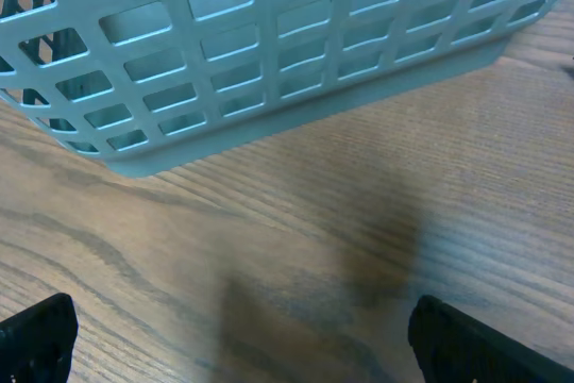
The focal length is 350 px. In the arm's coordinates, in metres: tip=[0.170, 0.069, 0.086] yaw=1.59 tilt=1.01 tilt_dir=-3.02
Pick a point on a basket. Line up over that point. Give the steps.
Basket: at (269, 73)
Going straight down, the gripper lands at: (266, 355)
Offset right in the image ≈ 0.011 m
Offset up in the image ≈ 0.124 m
Image right, in the arm's axes = (cos(yaw), sin(yaw)) = (cos(1.59), sin(1.59)) = (-0.019, 1.000)
Image up, in the arm's axes = (-sin(yaw), cos(yaw)) = (-1.000, -0.019)
Move = offset right × image right + offset up × image up = 0.011 × (-0.019, 1.000) + 0.124 × (-1.000, -0.019) = (-0.124, 0.009) m
Goal = tip + move = (0.170, 0.069) + (-0.124, 0.009) = (0.046, 0.078) m
Distance to move = √((-0.124)² + 0.009²) = 0.124 m
Lined up already (within 0.02 m)? 0.124 ≥ 0.02, so no
